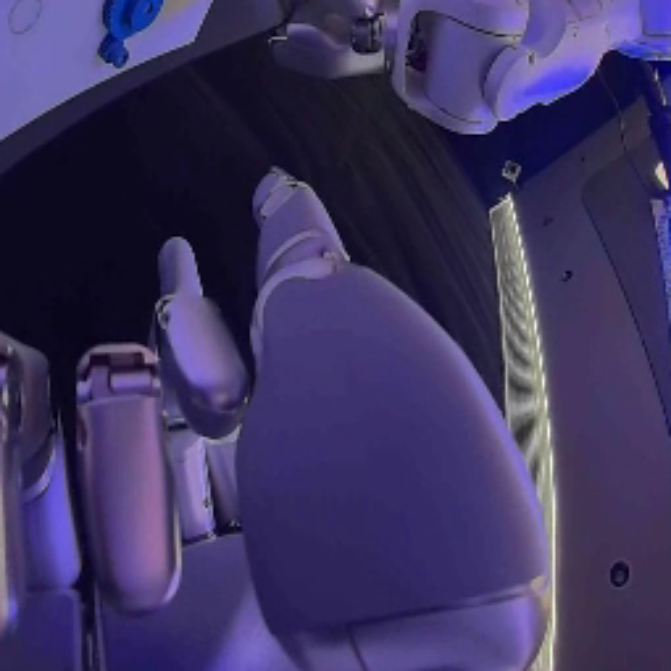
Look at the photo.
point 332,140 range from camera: 1.06 m
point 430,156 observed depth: 1.97 m
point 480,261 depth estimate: 2.09 m
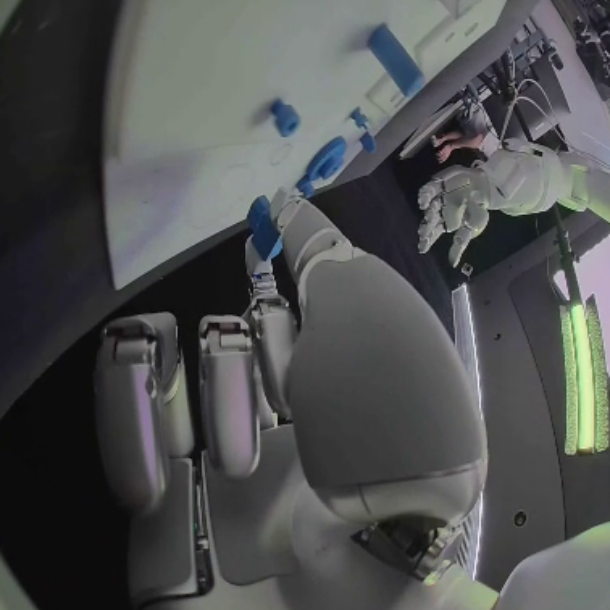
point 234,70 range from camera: 0.07 m
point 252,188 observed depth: 0.19 m
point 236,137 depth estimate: 0.11 m
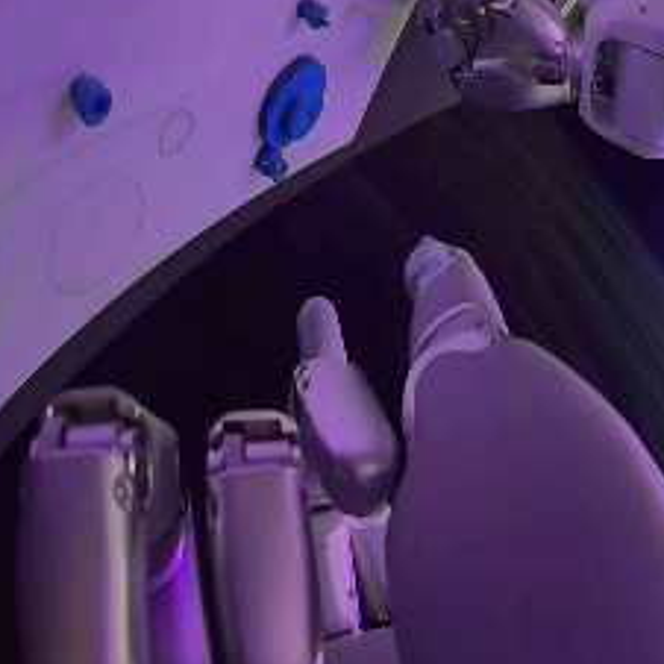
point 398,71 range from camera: 0.43 m
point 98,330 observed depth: 0.28 m
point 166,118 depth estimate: 0.20 m
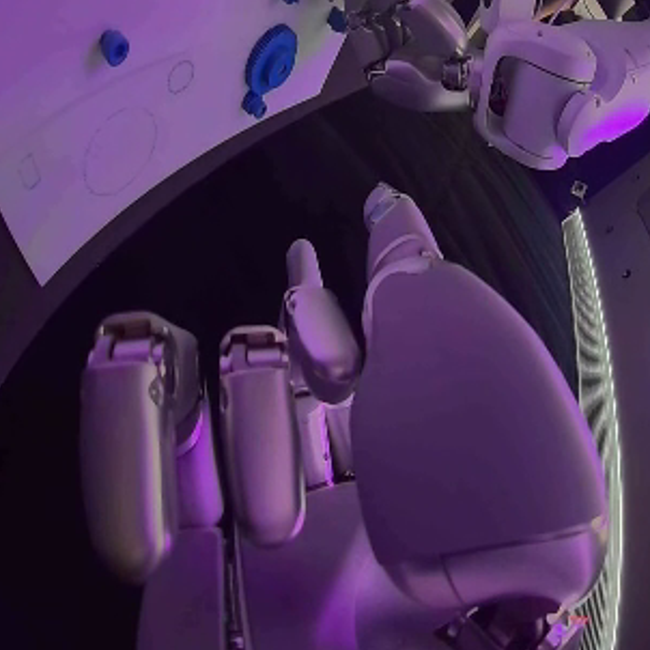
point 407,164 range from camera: 0.87 m
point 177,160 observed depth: 0.25 m
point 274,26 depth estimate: 0.21 m
